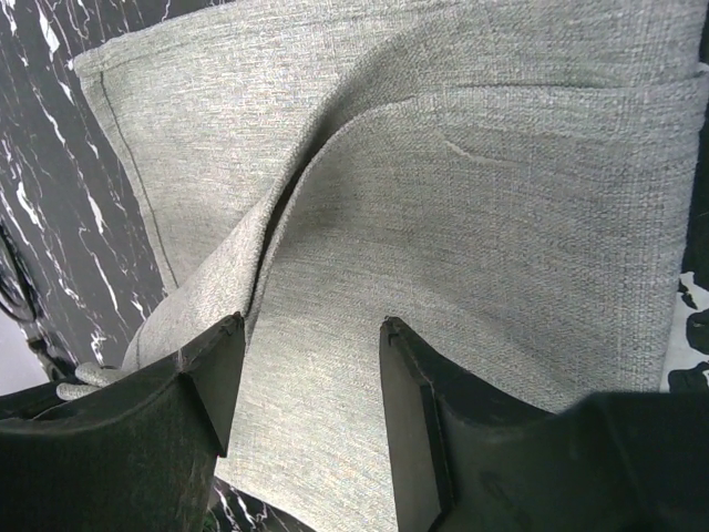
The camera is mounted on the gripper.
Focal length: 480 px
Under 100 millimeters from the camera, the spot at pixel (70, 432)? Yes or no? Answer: Yes
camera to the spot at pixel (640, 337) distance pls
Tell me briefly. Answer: Measured from the camera, the spot at pixel (640, 337) is 132 millimeters away.
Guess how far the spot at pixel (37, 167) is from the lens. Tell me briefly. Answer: The spot at pixel (37, 167) has a depth from the camera of 339 millimeters.
